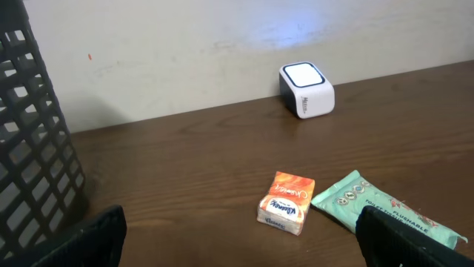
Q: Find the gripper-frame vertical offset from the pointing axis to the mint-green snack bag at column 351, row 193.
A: 12.9 cm down
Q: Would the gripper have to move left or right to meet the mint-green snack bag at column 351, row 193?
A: Right
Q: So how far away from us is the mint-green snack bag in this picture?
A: About 30.2 cm
